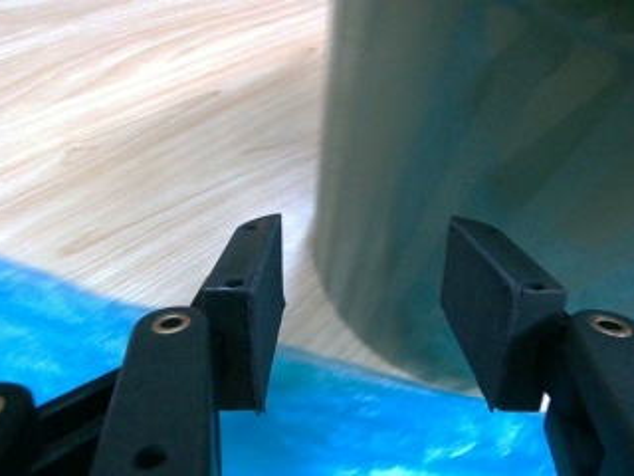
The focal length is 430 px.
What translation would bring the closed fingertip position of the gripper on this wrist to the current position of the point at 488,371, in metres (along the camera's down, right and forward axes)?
(0.024, 0.022, -0.028)

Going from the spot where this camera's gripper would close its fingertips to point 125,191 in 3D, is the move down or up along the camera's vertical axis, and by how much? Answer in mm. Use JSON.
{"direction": "up", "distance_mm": 28}

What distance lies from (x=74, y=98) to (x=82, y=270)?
132mm

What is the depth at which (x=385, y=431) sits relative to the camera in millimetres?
183

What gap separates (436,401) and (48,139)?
258 millimetres

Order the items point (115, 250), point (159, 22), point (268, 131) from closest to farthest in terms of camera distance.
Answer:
point (115, 250) < point (268, 131) < point (159, 22)

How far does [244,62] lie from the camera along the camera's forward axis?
0.328 meters

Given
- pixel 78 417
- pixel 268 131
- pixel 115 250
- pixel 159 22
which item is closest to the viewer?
pixel 78 417

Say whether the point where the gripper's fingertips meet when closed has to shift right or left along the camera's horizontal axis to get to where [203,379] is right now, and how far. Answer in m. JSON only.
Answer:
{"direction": "left", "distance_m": 0.028}

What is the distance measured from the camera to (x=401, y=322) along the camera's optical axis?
0.184 meters

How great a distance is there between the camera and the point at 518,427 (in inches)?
7.41

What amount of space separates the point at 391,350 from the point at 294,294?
56 mm

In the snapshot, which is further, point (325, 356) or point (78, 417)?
point (325, 356)

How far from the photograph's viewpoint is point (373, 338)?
20.3cm

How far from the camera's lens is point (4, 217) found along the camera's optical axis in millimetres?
223

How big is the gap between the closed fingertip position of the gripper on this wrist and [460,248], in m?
0.025

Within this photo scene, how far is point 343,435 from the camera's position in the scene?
182 millimetres

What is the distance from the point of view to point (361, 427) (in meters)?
0.184

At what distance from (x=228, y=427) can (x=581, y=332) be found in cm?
14.9

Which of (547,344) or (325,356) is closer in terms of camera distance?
(547,344)

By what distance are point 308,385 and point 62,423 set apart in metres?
0.137

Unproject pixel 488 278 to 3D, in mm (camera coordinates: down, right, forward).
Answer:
(8, 34, 83)

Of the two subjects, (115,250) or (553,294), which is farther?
(115,250)

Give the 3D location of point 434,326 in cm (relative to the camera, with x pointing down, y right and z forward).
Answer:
(3.6, 4.9, 17.7)

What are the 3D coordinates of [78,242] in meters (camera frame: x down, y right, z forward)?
(0.003, -0.122, 0.220)

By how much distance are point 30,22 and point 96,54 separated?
0.061 metres

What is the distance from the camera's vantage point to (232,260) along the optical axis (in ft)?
0.286
